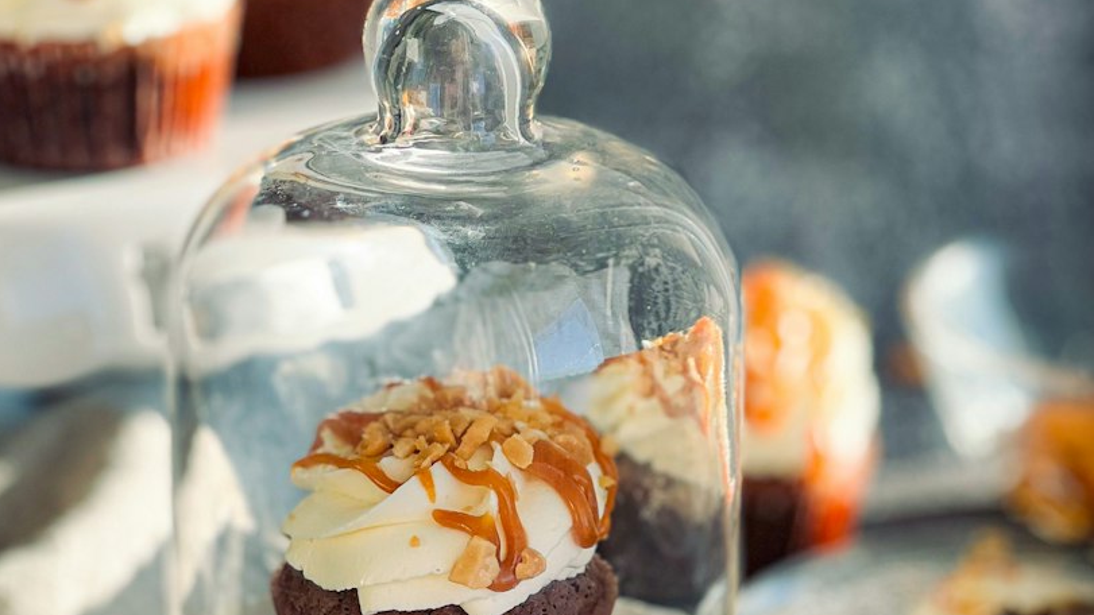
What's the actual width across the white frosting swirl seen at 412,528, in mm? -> Roughly 58mm
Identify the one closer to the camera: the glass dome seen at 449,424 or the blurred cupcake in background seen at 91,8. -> The glass dome
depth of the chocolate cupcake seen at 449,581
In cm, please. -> Roughly 61.4cm
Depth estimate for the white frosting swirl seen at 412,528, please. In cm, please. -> Roughly 61.4cm
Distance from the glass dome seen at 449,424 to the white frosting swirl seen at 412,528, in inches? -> Roughly 1.0in
